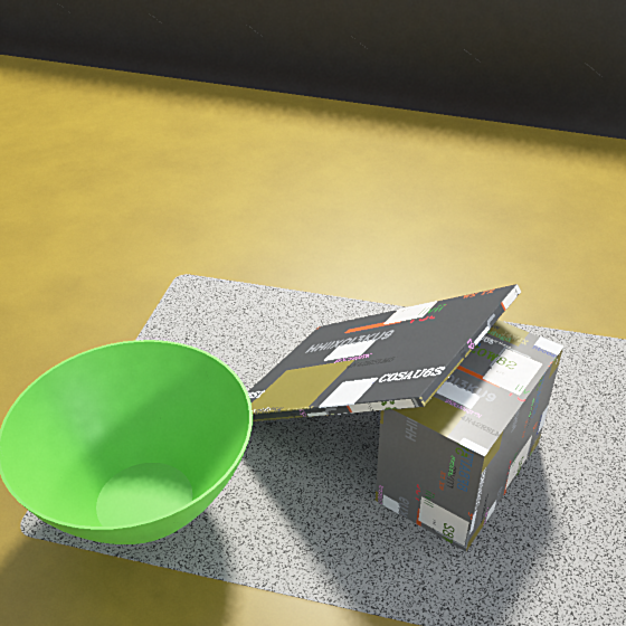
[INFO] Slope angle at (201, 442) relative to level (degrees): 56
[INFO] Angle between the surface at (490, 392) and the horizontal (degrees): 0
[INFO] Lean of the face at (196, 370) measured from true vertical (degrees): 23
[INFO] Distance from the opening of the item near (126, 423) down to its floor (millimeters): 63
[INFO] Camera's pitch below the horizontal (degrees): 40
